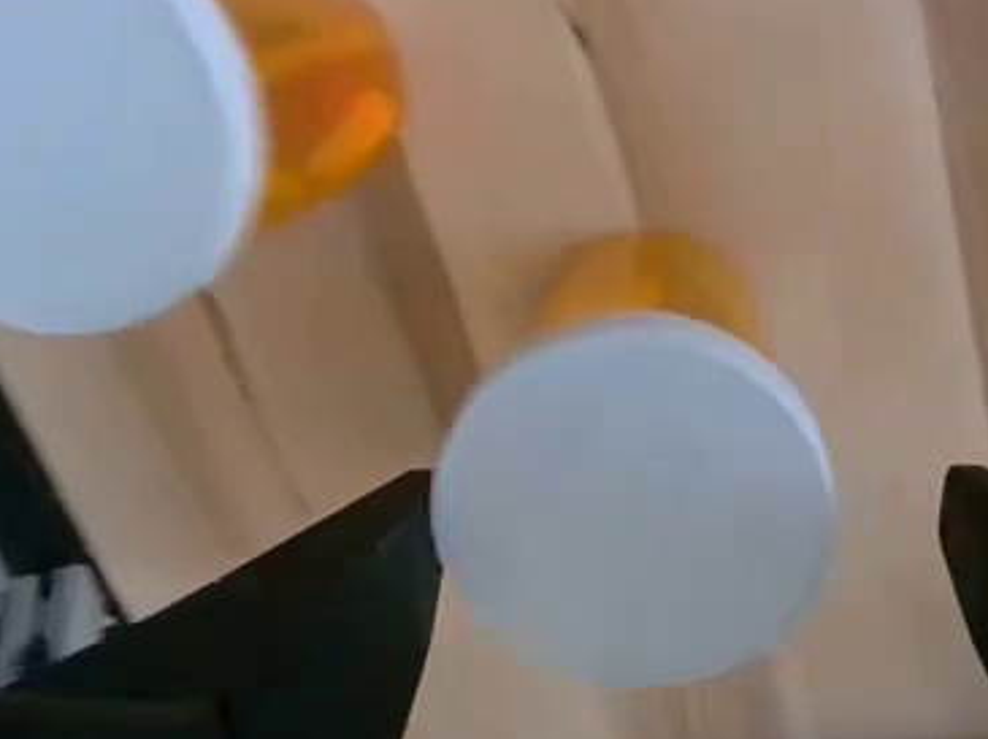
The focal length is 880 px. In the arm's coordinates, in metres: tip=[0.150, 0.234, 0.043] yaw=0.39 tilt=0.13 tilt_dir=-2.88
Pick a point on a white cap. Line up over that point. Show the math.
White cap: at (23, 79)
Going straight down, the gripper lands at: (705, 500)
Error right in the image ≈ -0.070 m
Error up in the image ≈ 0.050 m
Image right, in the arm's axes = (cos(yaw), sin(yaw)) = (cos(0.39), sin(0.39)) = (0.925, 0.380)
Image up, in the arm's axes = (-sin(yaw), cos(yaw)) = (-0.380, 0.925)
Move = error right · image right + error up · image up = -0.070 · (0.925, 0.380) + 0.050 · (-0.380, 0.925) = (-0.084, 0.020) m
Goal = tip + move = (0.150, 0.234) + (-0.084, 0.020) = (0.066, 0.254) m
Length of the move = √((-0.084)² + 0.020²) = 0.086 m
Lined up before moving (within 0.02 m)? 0.086 ≥ 0.02, so no
